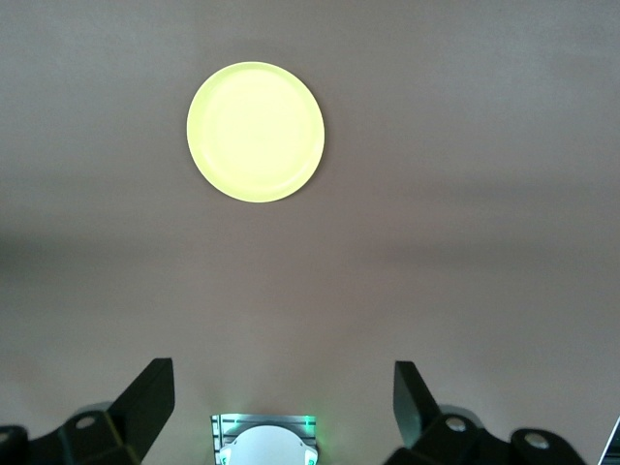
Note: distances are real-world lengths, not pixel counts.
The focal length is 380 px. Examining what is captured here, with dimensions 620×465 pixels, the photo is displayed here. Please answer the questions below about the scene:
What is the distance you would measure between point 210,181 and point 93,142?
17.4 centimetres

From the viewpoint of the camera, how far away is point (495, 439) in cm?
10.7

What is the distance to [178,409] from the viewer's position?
69.2cm

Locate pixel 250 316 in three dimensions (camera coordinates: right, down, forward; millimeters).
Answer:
(-103, 137, 622)

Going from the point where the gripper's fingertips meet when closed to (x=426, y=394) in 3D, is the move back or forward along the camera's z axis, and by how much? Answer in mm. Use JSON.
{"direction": "back", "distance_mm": 42}

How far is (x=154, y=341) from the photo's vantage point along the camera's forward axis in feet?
2.097

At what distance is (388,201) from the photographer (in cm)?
55.5

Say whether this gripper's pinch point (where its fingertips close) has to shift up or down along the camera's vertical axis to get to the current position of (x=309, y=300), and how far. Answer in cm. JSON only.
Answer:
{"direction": "down", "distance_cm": 4.9}

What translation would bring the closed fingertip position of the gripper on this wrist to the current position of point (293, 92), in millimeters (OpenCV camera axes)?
(-15, -247, 331)

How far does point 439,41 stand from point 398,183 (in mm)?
192

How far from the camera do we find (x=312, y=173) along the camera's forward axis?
0.524 metres

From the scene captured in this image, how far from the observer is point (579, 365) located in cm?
66.1

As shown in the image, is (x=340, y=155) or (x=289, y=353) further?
(x=289, y=353)

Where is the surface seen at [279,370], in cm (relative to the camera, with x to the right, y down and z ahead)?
(-5.8, 24.1, 66.1)

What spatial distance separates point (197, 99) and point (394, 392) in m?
0.457

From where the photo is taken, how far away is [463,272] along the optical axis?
0.596 m

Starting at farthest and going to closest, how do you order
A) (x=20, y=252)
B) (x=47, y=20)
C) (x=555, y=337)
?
1. (x=555, y=337)
2. (x=20, y=252)
3. (x=47, y=20)

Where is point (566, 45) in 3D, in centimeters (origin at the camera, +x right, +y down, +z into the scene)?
(33.0, -24.6, 48.3)

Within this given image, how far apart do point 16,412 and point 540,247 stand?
96.2 centimetres

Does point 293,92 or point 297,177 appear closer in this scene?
point 293,92

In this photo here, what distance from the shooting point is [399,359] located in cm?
65.4

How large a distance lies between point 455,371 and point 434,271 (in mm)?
206

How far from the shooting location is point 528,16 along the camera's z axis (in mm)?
472

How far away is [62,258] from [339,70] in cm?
50.6

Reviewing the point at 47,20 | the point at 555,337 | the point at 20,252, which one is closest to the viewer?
the point at 47,20

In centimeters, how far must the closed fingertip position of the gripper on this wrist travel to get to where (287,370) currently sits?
53.0

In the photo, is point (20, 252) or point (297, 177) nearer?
point (297, 177)
